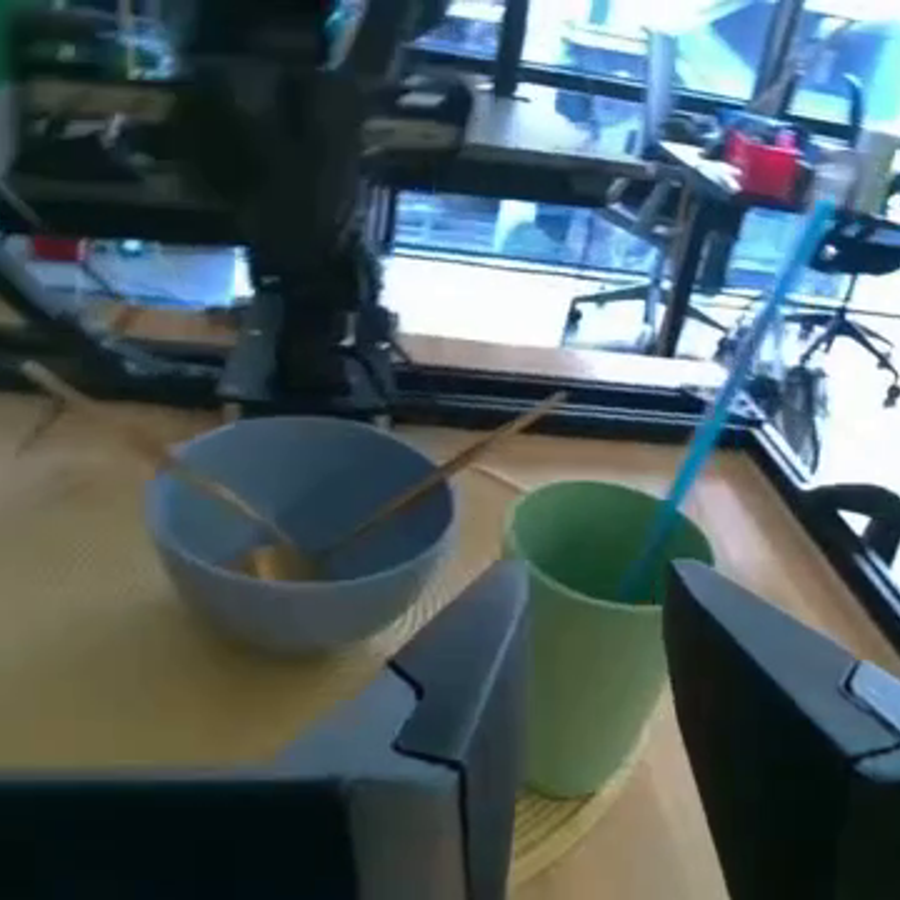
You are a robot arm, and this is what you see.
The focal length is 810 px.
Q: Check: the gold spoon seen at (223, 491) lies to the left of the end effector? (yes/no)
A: yes
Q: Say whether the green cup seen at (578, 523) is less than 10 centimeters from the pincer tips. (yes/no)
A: no
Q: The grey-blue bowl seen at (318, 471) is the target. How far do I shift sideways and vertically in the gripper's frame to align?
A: left by 13 centimeters and down by 11 centimeters
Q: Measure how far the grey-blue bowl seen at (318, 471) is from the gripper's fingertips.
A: approximately 37 centimeters
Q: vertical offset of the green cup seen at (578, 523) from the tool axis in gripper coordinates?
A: down by 10 centimeters
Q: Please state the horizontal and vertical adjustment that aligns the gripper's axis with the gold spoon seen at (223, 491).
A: left by 17 centimeters and down by 11 centimeters
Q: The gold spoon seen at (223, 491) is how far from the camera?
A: approximately 42 centimeters
